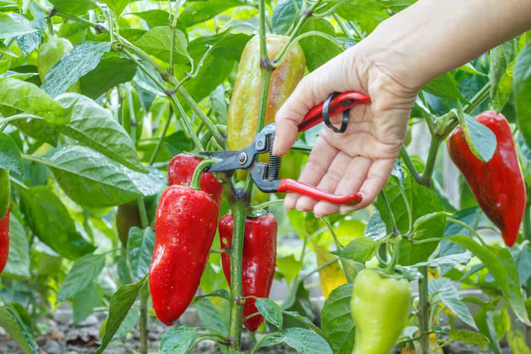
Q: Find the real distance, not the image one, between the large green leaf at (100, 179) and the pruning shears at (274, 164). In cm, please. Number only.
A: 26.5
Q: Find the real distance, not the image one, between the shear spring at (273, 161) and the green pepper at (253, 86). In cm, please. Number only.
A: 11.4
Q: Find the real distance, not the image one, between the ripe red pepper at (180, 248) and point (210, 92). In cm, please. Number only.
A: 32.5
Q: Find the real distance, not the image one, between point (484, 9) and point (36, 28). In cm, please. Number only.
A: 48.2
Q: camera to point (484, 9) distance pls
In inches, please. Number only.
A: 31.0
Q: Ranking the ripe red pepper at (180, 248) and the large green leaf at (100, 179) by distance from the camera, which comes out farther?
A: large green leaf
